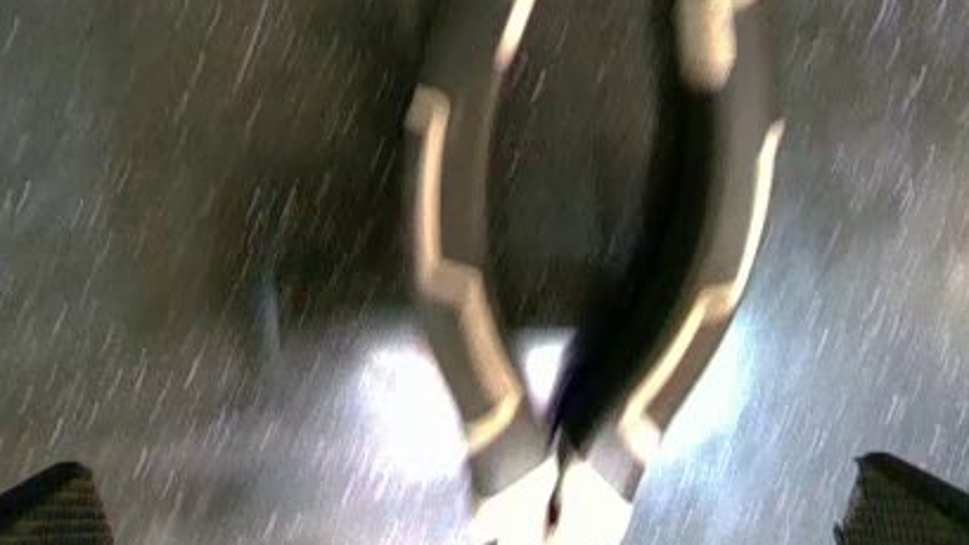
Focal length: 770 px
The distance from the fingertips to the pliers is 4.3 cm.
